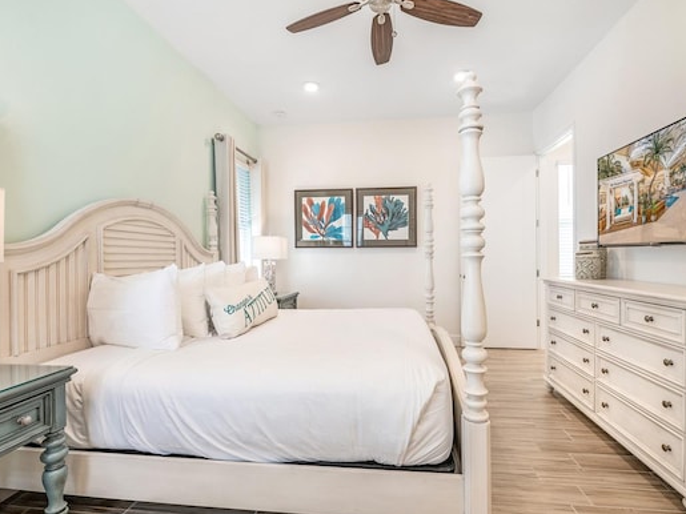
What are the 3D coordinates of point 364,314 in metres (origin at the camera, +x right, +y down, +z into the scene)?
(0.15, 0.44, 3.01)

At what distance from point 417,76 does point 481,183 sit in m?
2.65

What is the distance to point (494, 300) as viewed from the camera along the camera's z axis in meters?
4.72

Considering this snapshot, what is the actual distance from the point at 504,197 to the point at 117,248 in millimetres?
4045

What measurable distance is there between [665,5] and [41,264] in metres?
3.76

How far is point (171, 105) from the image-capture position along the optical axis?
9.96ft

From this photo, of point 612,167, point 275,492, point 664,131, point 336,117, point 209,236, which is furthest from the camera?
point 336,117

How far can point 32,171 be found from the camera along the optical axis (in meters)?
1.85

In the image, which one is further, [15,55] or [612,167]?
[612,167]

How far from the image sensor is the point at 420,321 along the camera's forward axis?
272 cm

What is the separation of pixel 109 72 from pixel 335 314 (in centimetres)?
219

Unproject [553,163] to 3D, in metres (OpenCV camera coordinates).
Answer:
(2.42, -1.08, 4.76)

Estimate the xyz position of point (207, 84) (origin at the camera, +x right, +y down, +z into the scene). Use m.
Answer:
(-1.27, -1.60, 3.63)

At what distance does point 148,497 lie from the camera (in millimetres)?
1565

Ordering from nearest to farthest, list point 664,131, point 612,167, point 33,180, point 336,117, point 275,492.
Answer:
point 275,492 → point 33,180 → point 664,131 → point 612,167 → point 336,117

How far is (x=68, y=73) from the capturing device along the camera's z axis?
6.75 feet

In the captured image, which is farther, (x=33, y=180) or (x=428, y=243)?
(x=428, y=243)

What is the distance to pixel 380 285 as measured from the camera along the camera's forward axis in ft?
16.4

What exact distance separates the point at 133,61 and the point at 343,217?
2.90 m

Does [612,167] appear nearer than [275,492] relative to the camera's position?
No

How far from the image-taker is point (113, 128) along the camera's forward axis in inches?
94.2

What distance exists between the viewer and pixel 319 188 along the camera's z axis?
5052mm

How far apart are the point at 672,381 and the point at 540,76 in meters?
2.97
